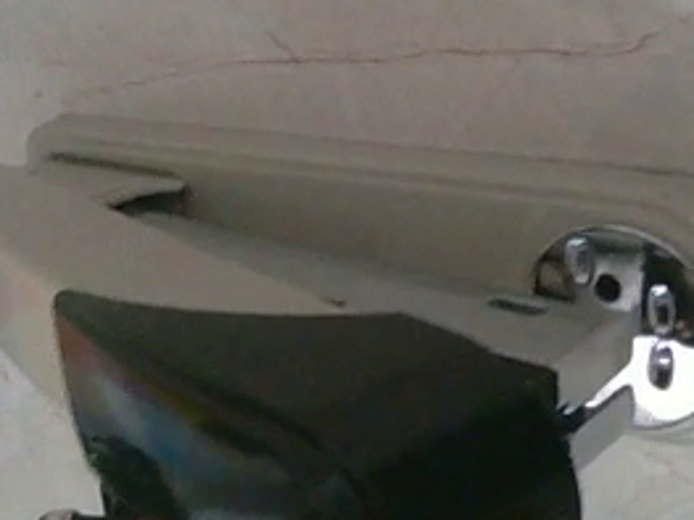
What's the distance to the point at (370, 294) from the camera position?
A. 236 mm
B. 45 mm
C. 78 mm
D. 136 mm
D. 136 mm
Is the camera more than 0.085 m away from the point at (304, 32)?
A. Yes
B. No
A. Yes
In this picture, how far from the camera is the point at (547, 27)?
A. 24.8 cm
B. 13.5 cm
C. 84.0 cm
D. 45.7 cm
B. 13.5 cm
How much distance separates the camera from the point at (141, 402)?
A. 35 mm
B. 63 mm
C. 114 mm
C. 114 mm
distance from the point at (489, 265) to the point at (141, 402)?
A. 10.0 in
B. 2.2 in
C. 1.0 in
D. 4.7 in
B. 2.2 in
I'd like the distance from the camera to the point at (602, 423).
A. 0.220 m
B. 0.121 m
B. 0.121 m
